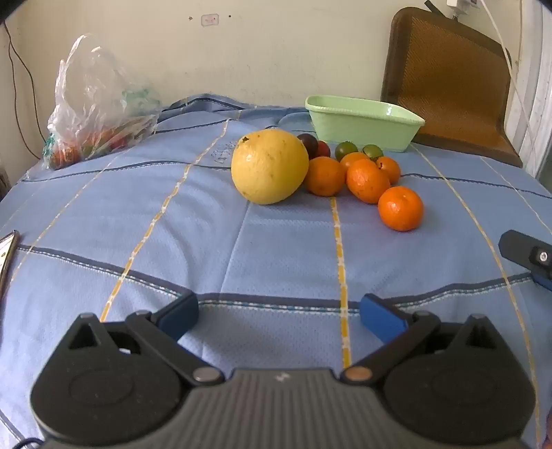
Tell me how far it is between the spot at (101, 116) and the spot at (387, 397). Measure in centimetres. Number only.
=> 49.7
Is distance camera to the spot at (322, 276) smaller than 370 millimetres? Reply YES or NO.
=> YES
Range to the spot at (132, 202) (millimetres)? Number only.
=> 227
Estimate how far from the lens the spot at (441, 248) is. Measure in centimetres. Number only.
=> 18.0
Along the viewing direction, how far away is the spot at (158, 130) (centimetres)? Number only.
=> 40.0
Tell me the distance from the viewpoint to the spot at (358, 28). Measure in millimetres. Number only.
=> 350
